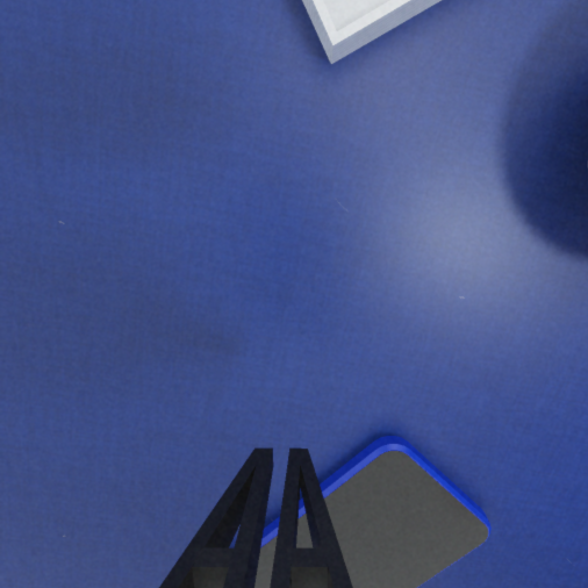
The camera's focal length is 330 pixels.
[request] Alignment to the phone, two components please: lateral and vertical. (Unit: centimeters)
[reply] Right 4.2 cm and down 8.0 cm
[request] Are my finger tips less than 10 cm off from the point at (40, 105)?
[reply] No
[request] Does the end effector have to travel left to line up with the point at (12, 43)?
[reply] Yes
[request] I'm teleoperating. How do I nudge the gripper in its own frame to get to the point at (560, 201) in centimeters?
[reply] Right 10.1 cm, up 6.6 cm and forward 5.2 cm
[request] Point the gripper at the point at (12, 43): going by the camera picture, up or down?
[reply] Up
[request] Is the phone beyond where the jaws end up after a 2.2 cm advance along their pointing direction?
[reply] Yes
